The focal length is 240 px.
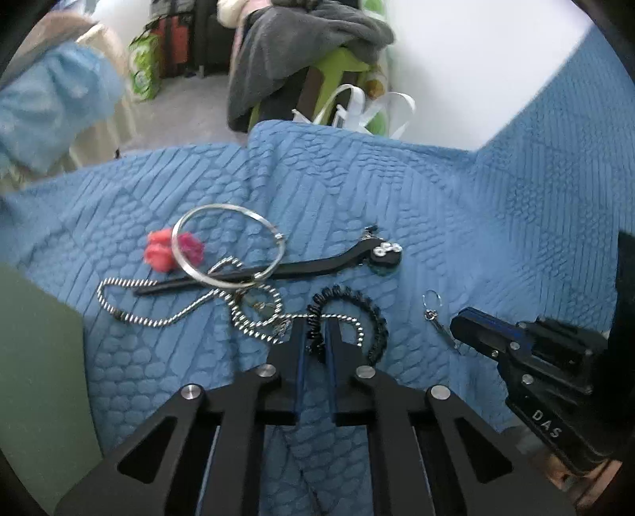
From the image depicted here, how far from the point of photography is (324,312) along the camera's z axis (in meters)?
0.14

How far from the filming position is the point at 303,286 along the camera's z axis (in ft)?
0.48

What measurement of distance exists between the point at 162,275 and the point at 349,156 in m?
0.19

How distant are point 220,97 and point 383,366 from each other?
49.52 inches

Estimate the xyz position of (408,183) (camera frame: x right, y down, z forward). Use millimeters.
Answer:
(98, -82, 233)

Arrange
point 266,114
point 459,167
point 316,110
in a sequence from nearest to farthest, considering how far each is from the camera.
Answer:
point 459,167 → point 316,110 → point 266,114

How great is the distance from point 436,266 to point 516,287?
0.15 m

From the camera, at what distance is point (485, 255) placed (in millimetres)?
226

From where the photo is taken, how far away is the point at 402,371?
0.14m

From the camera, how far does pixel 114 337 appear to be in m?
0.10

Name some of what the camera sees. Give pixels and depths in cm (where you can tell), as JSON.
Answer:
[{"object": "pink flower", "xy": [167, 250], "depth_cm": 11.7}, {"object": "silver bangle", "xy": [230, 246]}, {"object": "black beaded bracelet", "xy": [357, 314]}, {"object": "black hair clip", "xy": [318, 264], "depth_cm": 14.5}, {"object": "silver ball chain", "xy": [161, 323]}]

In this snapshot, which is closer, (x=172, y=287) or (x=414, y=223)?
(x=172, y=287)

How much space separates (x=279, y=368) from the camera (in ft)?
0.27

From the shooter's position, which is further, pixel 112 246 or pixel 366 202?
pixel 366 202

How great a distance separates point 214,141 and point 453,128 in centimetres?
77.1

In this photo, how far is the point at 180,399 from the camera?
6.0cm

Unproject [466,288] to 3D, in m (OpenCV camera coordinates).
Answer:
(0.138, 0.024, 0.190)

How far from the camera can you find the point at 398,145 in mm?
264
